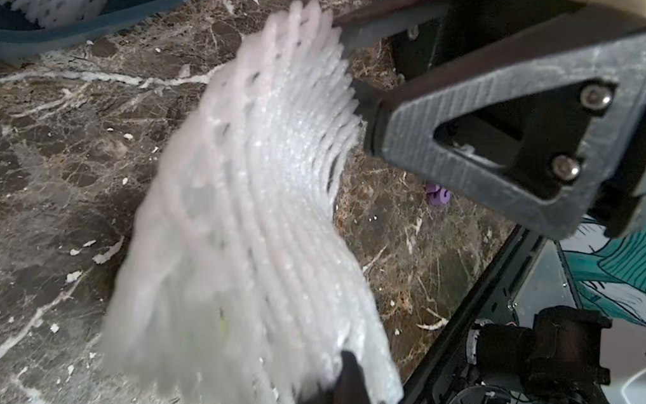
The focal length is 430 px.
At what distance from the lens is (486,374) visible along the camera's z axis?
19.90 inches

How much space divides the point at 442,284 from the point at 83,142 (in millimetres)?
398

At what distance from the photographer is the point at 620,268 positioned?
695 mm

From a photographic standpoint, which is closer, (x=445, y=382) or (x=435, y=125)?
(x=435, y=125)

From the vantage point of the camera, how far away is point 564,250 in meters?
0.746

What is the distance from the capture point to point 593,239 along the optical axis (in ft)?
2.301

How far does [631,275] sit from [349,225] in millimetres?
538

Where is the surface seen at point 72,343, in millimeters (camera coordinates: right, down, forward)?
(-148, 76, 272)

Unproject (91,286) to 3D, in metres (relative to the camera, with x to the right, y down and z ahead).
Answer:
(-0.143, 0.046, 0.279)

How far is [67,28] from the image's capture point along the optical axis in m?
0.214

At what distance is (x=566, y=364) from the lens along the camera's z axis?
417 mm

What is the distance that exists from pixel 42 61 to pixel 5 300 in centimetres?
13.4

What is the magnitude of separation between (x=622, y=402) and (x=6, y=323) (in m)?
0.462

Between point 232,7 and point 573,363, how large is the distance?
1.419 ft

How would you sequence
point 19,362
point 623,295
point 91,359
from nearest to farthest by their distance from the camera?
point 19,362 < point 91,359 < point 623,295

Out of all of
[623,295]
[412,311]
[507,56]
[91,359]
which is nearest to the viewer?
[507,56]

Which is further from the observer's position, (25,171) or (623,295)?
(623,295)

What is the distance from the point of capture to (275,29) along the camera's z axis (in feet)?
0.383

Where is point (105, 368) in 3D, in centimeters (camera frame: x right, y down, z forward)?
(-13.3, 9.3, 28.2)

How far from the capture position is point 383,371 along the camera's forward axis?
12.1 cm

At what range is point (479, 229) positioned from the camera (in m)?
0.586

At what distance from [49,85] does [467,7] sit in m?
0.255
